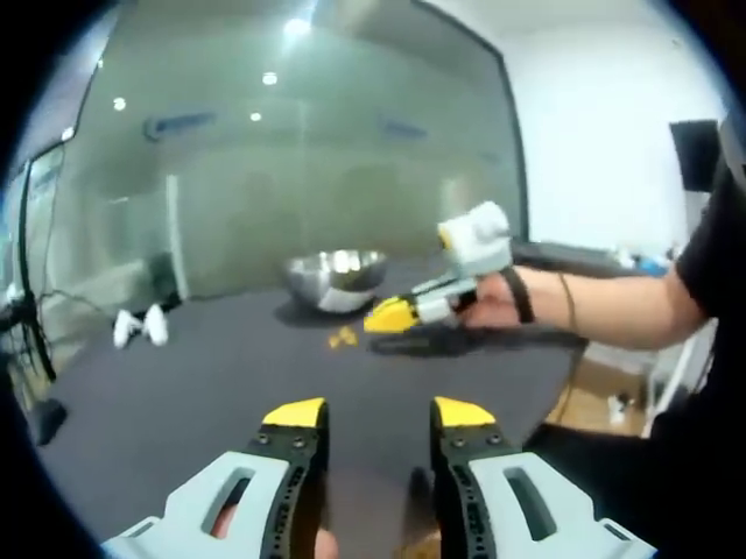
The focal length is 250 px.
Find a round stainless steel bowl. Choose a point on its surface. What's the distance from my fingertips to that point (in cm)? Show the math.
Where the fingertips would meet: pixel (375, 378), depth: about 12.4 cm
Round stainless steel bowl: pixel (336, 278), depth: about 35.3 cm
Ahead = object depth - fingertip depth = 35.3 - 12.4 = 22.9 cm
Right of the fingertips: about -6.2 cm
Down from the fingertips: about -5.6 cm
Distance = sqrt(ahead^2 + right^2 + down^2) = sqrt(22.9^2 + (-6.2)^2 + (-5.6)^2) = 24.4 cm
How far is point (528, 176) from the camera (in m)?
1.283
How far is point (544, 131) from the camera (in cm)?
106.7
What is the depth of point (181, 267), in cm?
56.1
